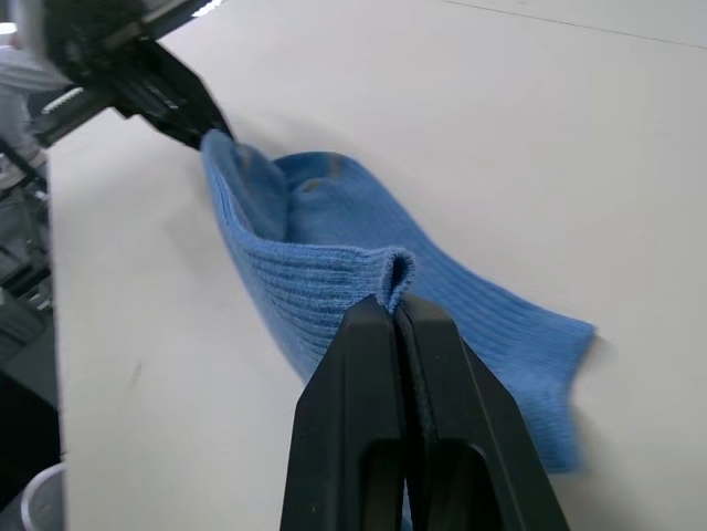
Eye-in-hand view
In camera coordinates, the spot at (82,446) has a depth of 19.2 centimetres.
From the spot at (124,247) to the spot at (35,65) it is 11.5 centimetres.
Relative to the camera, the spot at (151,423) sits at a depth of 18.7 centimetres.
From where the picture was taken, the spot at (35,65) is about 21.2 centimetres away.
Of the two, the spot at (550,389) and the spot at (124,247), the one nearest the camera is the spot at (550,389).
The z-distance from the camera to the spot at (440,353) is 7.0 centimetres.
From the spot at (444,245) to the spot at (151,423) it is 15.1 centimetres.
